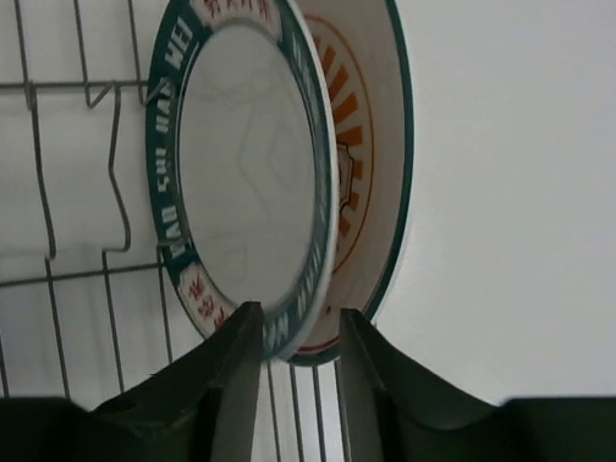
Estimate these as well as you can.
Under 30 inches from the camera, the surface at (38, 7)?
Yes
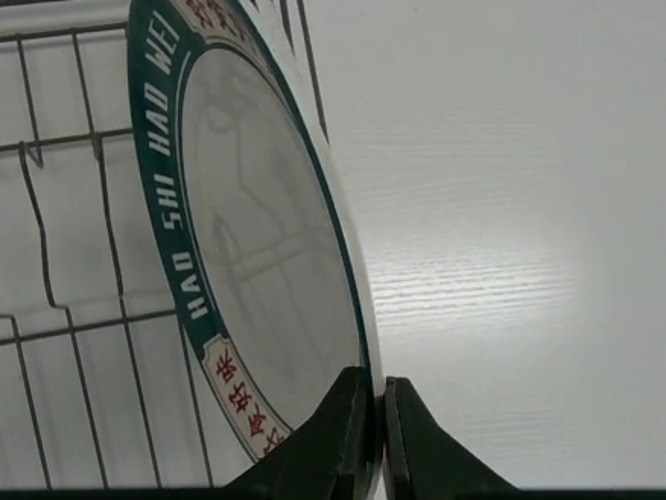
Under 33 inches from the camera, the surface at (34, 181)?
Yes
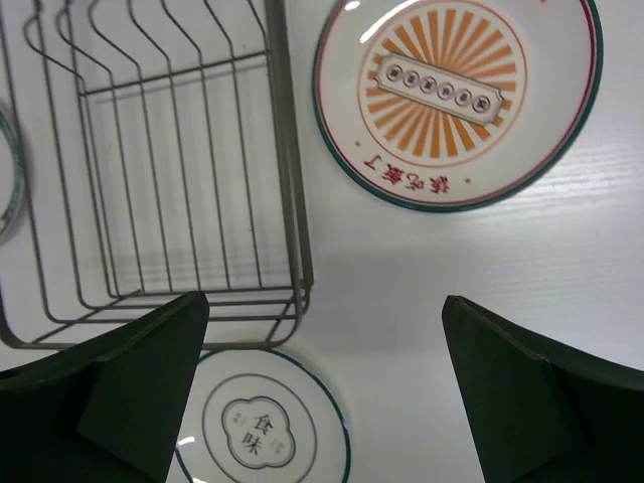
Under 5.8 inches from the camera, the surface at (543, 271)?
No
